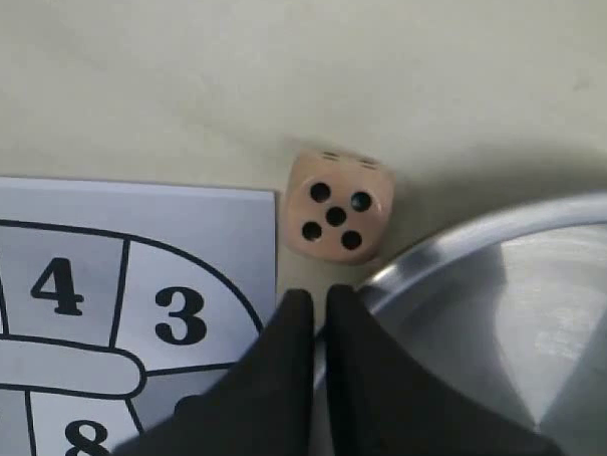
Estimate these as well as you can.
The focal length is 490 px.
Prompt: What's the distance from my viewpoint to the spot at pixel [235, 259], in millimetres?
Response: 175 millimetres.

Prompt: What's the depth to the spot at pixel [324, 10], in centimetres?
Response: 15.6 centimetres.

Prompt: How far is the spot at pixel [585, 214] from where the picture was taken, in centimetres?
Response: 12.6 centimetres.

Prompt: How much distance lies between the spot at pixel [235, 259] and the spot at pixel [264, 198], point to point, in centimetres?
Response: 2.4 centimetres.

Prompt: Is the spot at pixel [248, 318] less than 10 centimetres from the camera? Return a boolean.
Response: False

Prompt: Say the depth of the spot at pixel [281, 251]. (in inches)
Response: 6.8 inches.

